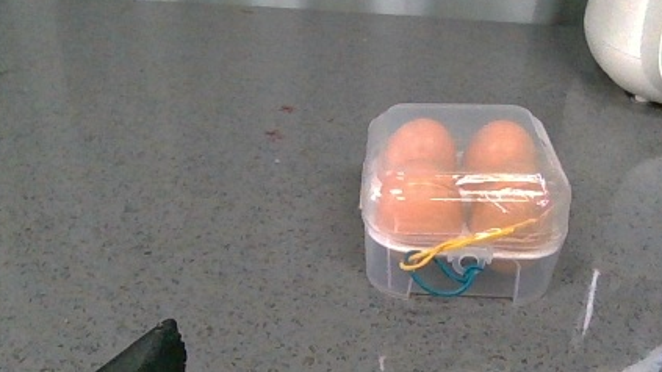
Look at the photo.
Input: I need the actual distance from the box @ [465, 199] to the smooth orange-brown egg @ [420, 203], not the on-screen one. Give it in millimeters.
Output: The distance of the box @ [465, 199] from the smooth orange-brown egg @ [420, 203] is about 21 millimetres.
Input: is the smooth orange-brown egg @ [420, 203] over 70 millimetres wide
Write 1 for yes and 0 for no.
Output: 0
Input: Depth to the box, please. Give it in millimeters.
Output: From the lens, the box is about 287 millimetres away.
